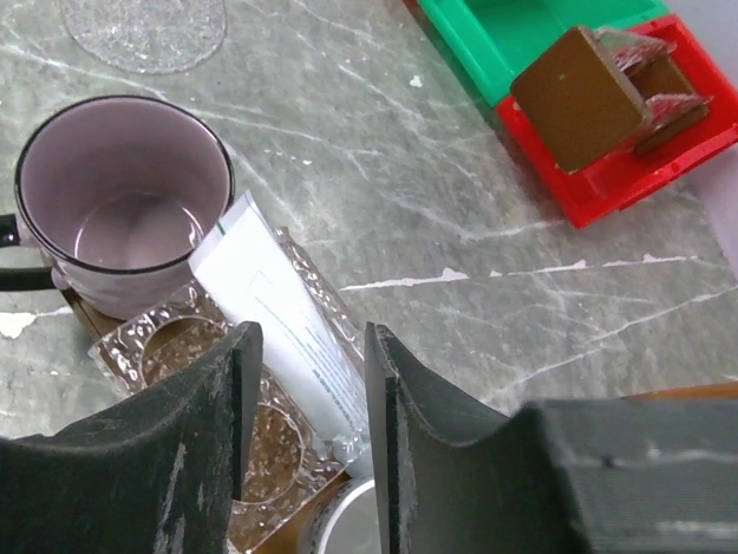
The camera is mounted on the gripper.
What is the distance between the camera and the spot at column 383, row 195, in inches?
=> Approximately 15.3 in.
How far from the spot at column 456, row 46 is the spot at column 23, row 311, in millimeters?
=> Approximately 375 mm.
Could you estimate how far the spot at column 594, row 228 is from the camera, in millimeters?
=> Approximately 447 mm.
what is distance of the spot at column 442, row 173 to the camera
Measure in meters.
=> Approximately 0.416 m.
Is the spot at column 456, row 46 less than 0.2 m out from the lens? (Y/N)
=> N.
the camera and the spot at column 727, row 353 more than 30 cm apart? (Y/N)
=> Y.
